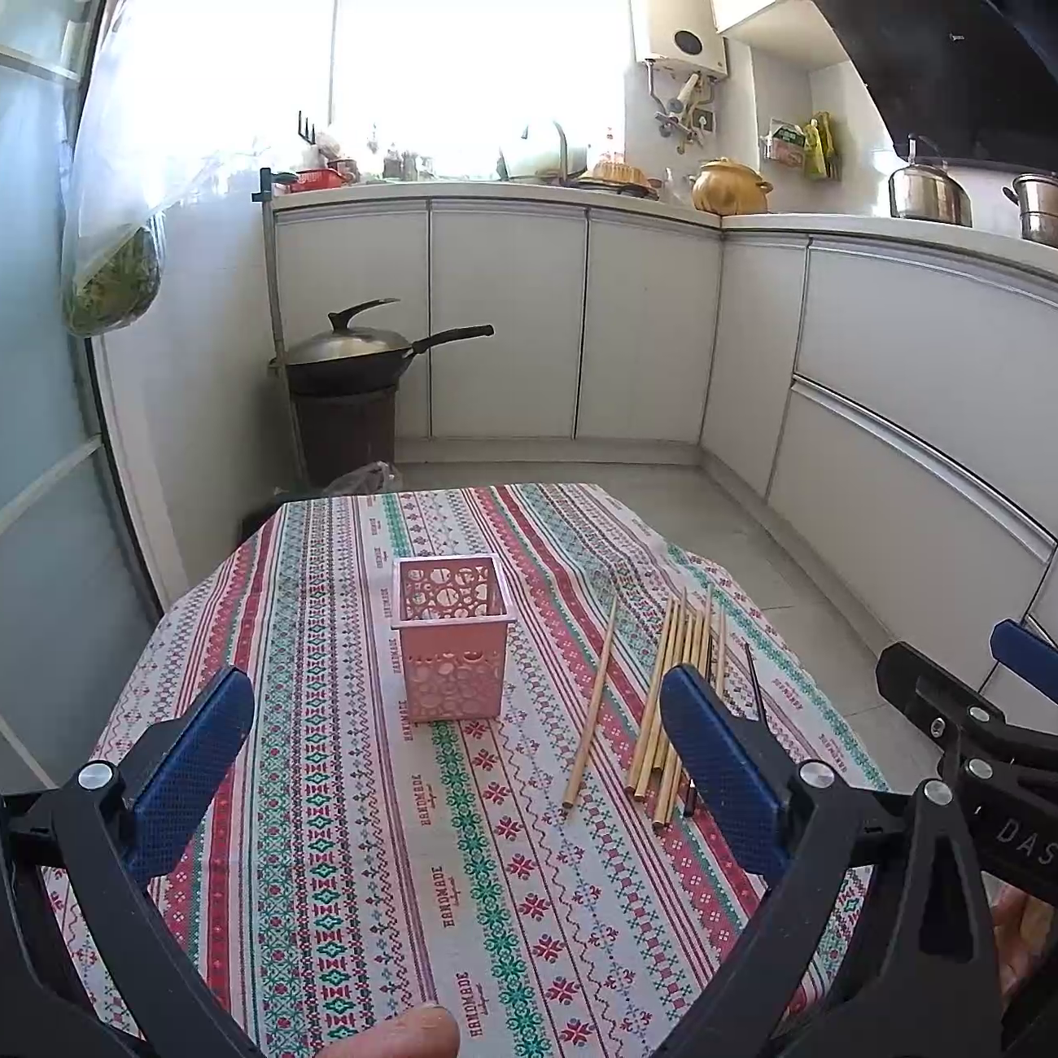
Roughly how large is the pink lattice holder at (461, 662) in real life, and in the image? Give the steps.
Real size ≈ 12.1 cm
Edges: (450, 556), (460, 719)
Apparent size = √((460 - 450)² + (719 - 556)²) = 163 px
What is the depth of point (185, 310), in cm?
70.1
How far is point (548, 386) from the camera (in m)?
1.32
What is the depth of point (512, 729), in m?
0.35
